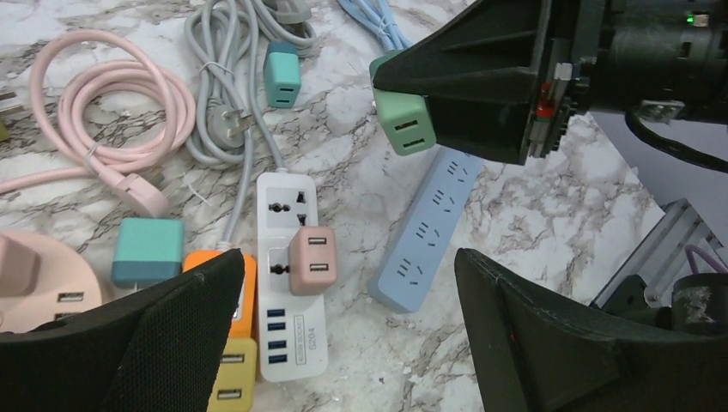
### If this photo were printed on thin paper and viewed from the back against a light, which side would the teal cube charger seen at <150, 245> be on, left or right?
Right

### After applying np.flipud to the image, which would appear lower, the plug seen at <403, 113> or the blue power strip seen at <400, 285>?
The plug

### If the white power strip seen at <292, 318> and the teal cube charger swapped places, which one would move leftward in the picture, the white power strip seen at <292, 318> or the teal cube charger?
The white power strip

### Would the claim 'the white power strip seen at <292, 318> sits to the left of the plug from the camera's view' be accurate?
Yes

